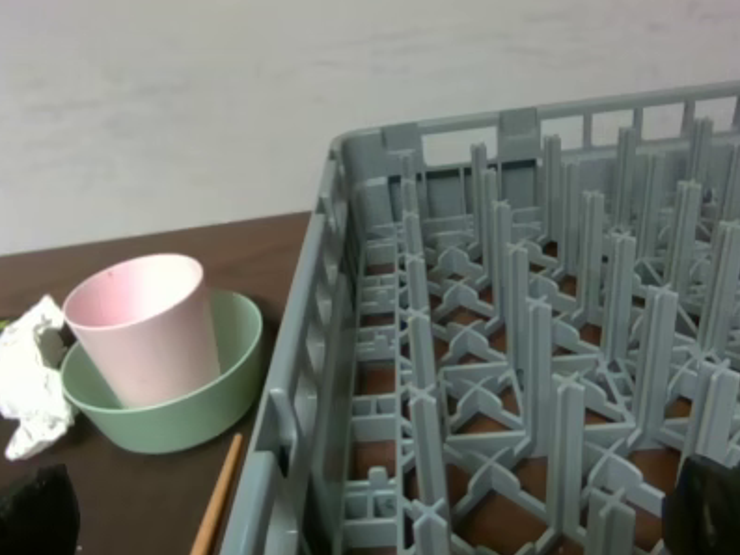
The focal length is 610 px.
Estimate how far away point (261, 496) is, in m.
0.183
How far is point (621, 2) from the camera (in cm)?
52.7
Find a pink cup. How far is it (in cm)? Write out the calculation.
Location: (170, 365)
Opposite edges: (86, 351), (210, 309)
Span in pixels = √((210 − 86)² + (351 − 309)²) = 131 px
Physical span ≈ 6.6 cm
Distance from the camera = focal length × physical span / span in pixels = 610 × 6.6 / 131 = 30.7 cm
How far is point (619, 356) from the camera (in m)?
0.343
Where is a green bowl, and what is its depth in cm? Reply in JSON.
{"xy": [163, 427], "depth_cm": 31.6}
